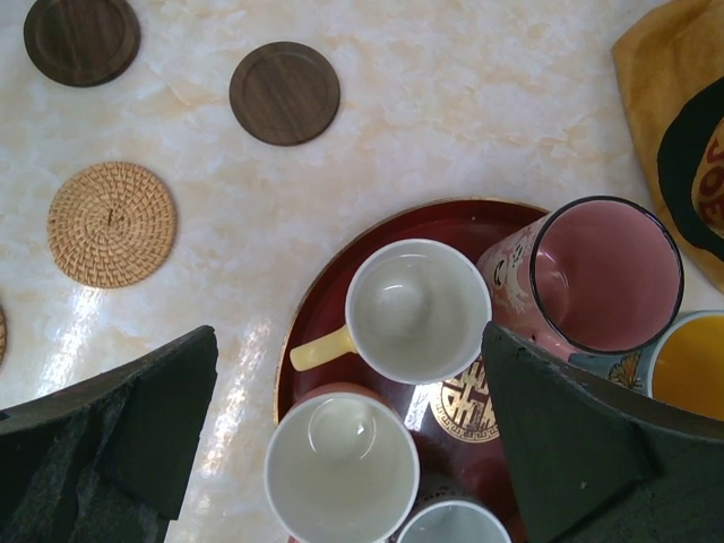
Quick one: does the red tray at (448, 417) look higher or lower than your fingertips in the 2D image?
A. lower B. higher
A
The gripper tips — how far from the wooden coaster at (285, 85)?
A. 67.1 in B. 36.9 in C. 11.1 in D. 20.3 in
C
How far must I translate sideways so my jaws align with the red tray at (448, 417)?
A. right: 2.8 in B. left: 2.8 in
A
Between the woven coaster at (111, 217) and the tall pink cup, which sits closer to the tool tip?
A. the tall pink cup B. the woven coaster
A
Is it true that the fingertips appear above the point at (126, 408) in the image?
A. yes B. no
A
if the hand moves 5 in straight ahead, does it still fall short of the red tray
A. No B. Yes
A
